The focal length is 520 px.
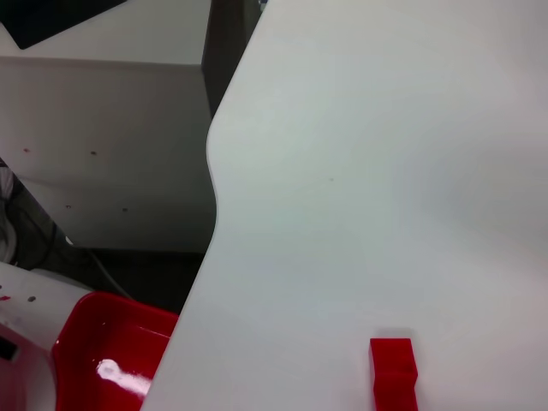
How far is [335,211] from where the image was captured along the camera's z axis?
0.794 ft

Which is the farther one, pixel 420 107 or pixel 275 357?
pixel 420 107

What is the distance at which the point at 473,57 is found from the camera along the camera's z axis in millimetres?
285

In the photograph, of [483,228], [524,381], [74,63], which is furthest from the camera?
[74,63]

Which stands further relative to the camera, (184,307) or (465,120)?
(465,120)

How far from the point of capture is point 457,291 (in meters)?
0.222

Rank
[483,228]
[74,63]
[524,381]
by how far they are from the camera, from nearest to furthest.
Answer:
[524,381] → [483,228] → [74,63]

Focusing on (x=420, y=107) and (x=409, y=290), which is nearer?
(x=409, y=290)

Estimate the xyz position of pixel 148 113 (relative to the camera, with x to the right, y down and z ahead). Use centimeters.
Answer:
(-15.8, -11.5, 63.0)

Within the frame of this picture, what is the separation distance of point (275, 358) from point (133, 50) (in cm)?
45.8

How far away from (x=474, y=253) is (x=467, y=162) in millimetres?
48

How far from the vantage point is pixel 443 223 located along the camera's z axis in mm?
238

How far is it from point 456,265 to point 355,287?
46 millimetres

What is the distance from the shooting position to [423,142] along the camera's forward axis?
0.259 m

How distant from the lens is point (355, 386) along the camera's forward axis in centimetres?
20.5

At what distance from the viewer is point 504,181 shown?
247 millimetres

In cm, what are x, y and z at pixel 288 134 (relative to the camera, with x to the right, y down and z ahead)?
(0.5, -3.8, 26.4)

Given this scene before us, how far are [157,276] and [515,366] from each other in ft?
2.685

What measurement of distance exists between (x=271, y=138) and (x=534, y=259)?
0.134 meters

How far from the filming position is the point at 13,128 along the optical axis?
2.195ft

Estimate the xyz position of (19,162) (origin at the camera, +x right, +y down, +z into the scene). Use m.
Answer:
(-0.365, -0.065, 0.735)

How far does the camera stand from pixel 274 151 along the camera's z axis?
0.260 meters

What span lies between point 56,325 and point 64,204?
22.6 cm
